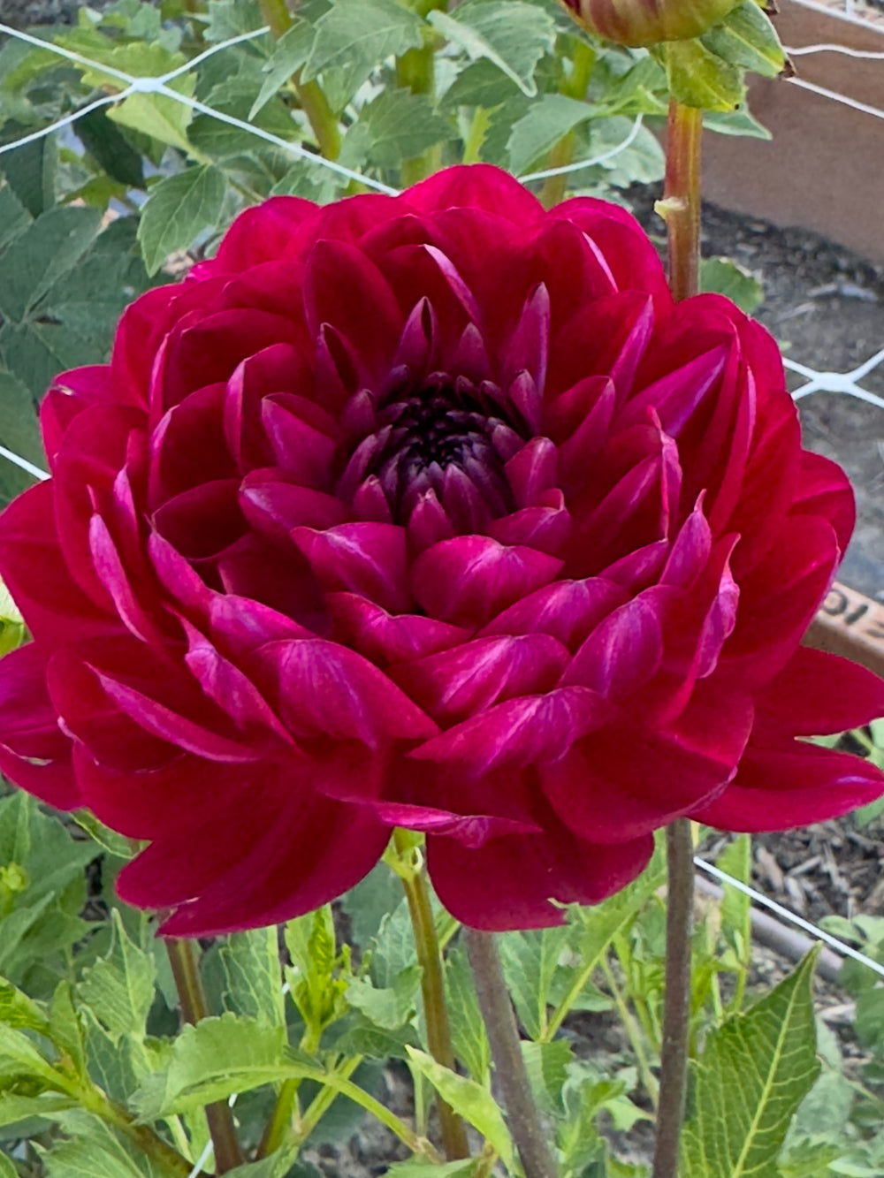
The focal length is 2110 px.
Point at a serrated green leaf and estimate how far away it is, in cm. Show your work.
Location: (217, 1067)
Edges: (133, 1097), (283, 1043)
Span in the image = sqrt((283 - 133)^2 + (1097 - 1043)^2) = 159 px
Actual span ≈ 3.5 cm
Depth = focal length * actual span / span in the image = 2110 * 3.5 / 159 = 46.4 cm
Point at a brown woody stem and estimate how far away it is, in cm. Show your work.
Location: (194, 1014)
Edges: (176, 937), (230, 1167)
Span in the image = sqrt((230 - 176)^2 + (1167 - 937)^2) = 236 px
Actual span ≈ 5.9 cm
Depth = focal length * actual span / span in the image = 2110 * 5.9 / 236 = 52.8 cm
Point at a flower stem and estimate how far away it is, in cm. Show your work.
Location: (430, 983)
Edges: (405, 832), (459, 1157)
Span in the image = sqrt((459 - 405)^2 + (1157 - 832)^2) = 329 px
Actual span ≈ 7.7 cm
Depth = focal length * actual span / span in the image = 2110 * 7.7 / 329 = 49.4 cm
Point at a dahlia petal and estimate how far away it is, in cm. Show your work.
Location: (529, 877)
Edges: (434, 884), (646, 865)
Span in the image = sqrt((646 - 434)^2 + (884 - 865)^2) = 213 px
Actual span ≈ 3.7 cm
Depth = focal length * actual span / span in the image = 2110 * 3.7 / 213 = 36.7 cm
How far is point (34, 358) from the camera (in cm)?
76.3
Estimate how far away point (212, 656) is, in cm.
35.5
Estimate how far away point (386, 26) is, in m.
0.607
